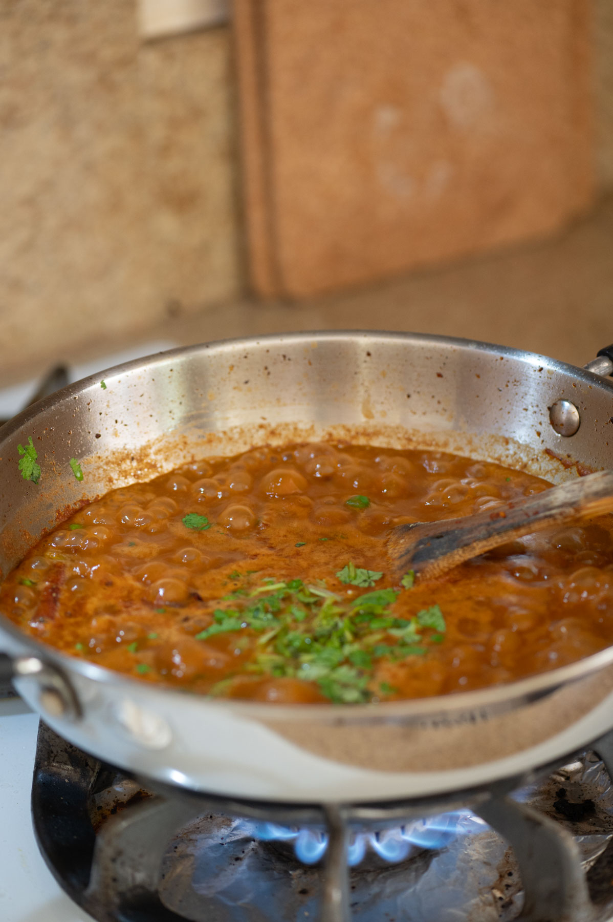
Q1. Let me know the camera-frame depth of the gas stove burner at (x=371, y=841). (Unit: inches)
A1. 22.4 in

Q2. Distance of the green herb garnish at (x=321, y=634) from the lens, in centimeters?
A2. 56.0 cm

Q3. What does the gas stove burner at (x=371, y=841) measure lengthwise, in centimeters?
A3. 9.6 cm

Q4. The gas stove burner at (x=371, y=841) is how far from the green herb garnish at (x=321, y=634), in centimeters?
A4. 8.6 cm

